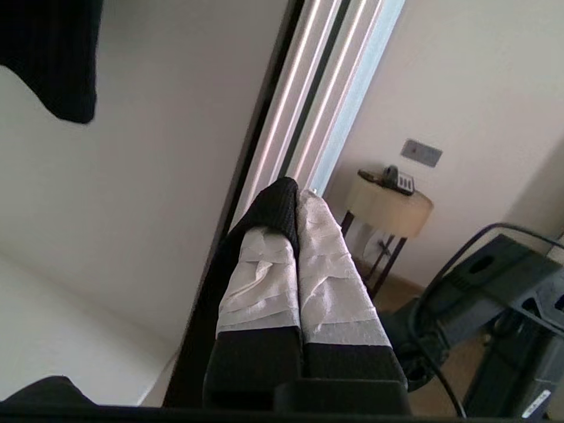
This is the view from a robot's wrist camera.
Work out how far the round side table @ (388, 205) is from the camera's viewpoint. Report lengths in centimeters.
189.4
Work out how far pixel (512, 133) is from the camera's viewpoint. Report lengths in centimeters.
201.7
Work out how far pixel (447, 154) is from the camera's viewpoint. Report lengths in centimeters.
211.6
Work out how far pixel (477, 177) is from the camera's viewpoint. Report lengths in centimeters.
211.8
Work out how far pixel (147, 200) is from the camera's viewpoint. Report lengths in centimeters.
54.8
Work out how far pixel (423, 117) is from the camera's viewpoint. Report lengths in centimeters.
208.9
